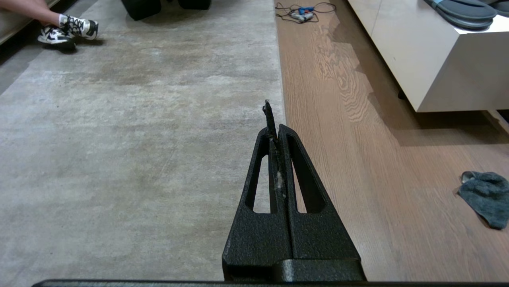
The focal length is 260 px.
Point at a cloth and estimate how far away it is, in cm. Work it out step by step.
Location: (485, 197)
Edges: (483, 172), (483, 219)
Size in the image = 219 - 172 = 47 px
True size: about 15.1 cm
Depth = focal length * true size / size in the image = 260 * 15.1 / 47 = 83.5 cm
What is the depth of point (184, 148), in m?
1.01
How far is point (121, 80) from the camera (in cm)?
132.4
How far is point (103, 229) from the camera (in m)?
0.81
